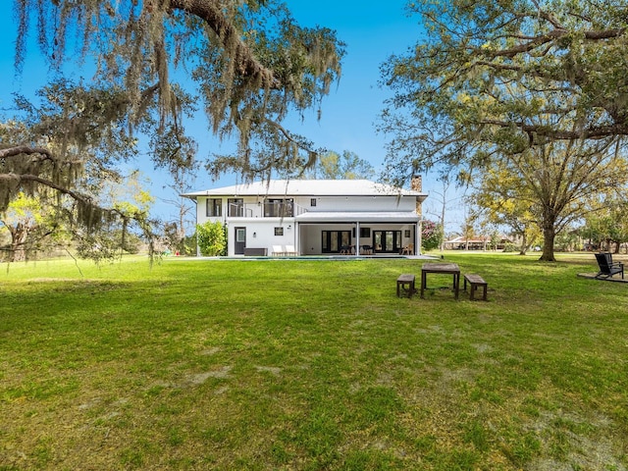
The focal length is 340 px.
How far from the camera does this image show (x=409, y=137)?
9789 mm

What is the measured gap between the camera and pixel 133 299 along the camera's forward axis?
7.32 meters

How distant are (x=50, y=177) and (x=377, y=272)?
9.76 m

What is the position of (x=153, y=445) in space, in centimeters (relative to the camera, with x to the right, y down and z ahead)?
(-106, 139, 226)

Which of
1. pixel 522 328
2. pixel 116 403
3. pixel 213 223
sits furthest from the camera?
pixel 213 223

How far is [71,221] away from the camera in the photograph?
324 inches

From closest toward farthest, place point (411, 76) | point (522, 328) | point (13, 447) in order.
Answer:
point (13, 447), point (522, 328), point (411, 76)

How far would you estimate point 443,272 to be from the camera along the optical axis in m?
7.14

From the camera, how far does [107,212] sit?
841 centimetres

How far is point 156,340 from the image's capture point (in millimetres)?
4477

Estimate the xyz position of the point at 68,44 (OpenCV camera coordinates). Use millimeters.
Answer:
(-2770, -2151, 3840)

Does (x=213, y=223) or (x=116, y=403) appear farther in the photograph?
(x=213, y=223)

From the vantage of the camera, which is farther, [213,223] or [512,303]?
[213,223]

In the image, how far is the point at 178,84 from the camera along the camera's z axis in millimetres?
7391

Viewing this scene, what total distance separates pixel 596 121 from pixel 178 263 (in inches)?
641

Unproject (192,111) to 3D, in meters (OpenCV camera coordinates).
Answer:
(-2.73, -2.79, 7.66)

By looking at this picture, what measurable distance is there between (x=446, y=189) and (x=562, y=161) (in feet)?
73.0

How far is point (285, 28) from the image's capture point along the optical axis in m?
5.89

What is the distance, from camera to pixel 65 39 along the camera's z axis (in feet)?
12.4

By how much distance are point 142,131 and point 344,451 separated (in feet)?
25.0

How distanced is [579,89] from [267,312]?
308 inches

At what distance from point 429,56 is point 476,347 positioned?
6.82m

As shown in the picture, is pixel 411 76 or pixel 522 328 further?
pixel 411 76
